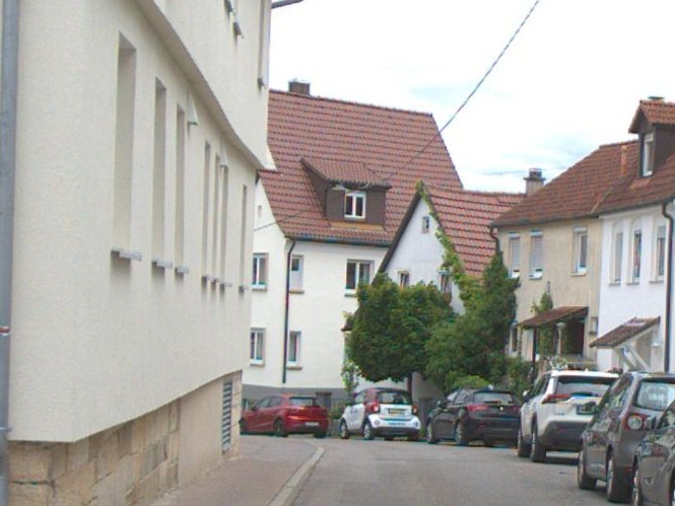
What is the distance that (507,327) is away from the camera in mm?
51263

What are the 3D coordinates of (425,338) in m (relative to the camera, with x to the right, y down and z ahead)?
(2.93, 2.68, 54.33)

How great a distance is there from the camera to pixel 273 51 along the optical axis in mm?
26164

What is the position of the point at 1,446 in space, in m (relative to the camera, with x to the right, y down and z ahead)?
(-2.03, 1.12, 10.16)

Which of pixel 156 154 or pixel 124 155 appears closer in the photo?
pixel 124 155

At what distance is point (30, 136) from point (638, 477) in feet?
29.0

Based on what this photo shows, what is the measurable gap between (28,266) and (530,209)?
42.1 m

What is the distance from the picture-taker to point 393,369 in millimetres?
54716

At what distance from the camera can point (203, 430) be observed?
63.9 ft

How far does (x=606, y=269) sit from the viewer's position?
1780 inches

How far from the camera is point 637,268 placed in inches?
1700

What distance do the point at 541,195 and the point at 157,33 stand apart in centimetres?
3980

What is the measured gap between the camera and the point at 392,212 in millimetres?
68787

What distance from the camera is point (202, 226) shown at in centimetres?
1782

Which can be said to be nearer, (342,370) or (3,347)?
(3,347)

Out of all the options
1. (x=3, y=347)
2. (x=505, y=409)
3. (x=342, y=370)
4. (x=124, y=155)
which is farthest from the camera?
(x=342, y=370)

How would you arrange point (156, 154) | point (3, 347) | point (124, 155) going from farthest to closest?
point (156, 154), point (124, 155), point (3, 347)

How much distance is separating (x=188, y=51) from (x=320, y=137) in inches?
2154

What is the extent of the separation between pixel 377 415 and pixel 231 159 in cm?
2750

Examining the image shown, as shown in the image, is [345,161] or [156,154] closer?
[156,154]

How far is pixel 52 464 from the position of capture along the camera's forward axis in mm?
10460

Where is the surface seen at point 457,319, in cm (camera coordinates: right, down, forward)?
(406, 216, 5552)

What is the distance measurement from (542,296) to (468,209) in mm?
9632
